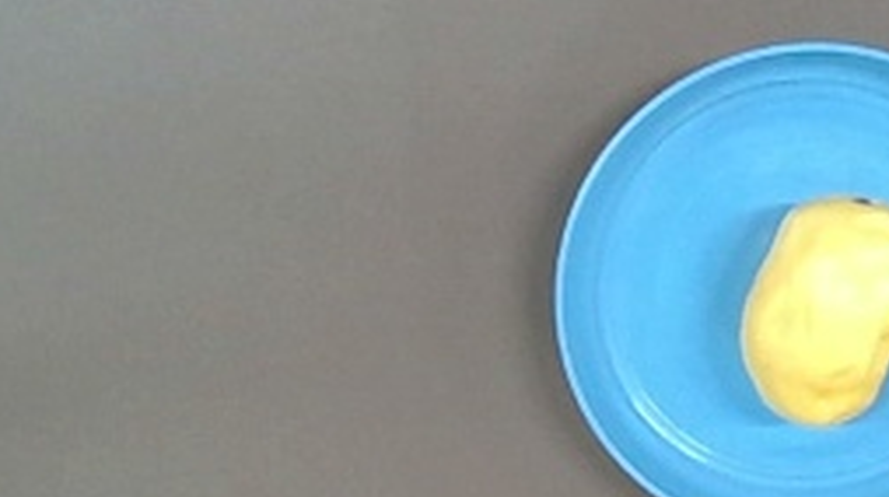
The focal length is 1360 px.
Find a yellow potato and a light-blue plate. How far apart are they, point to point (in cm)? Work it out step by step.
Yellow potato: at (834, 302), depth ≈ 49.8 cm
Light-blue plate: at (764, 131), depth ≈ 53.2 cm
Difference across the image ≈ 7.1 cm
Depth difference = 53.2 − 49.8 = 3.4 cm
Distance = √(difference across the image² + depth difference²) = √(7.1² + 3.4²) = 7.9 cm
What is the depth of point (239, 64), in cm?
53.8
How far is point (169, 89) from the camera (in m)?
0.54
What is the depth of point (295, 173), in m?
0.55
